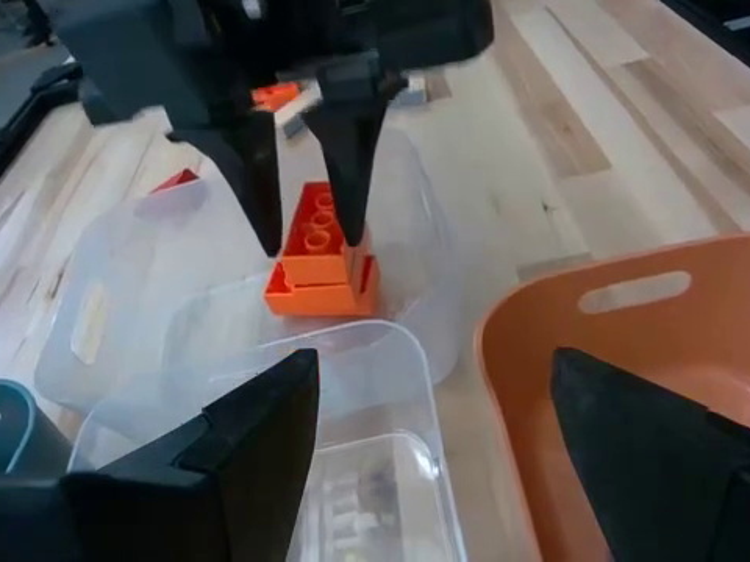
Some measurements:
What distance separates the orange tray at (696, 359) from the camera?
Around 23.3 cm
left or right for the orange tray at (696, 359)
Right
